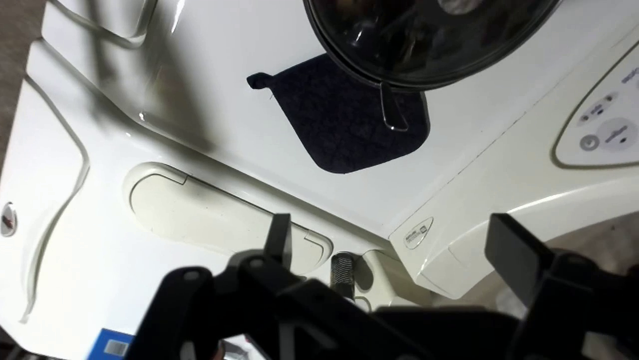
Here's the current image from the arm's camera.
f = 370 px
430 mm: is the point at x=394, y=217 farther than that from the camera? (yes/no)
Yes.
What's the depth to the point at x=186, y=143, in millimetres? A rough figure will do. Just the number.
482
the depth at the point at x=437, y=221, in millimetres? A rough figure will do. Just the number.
541
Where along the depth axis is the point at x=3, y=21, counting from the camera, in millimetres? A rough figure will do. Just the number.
1028
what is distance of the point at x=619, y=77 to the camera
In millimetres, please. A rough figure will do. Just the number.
405
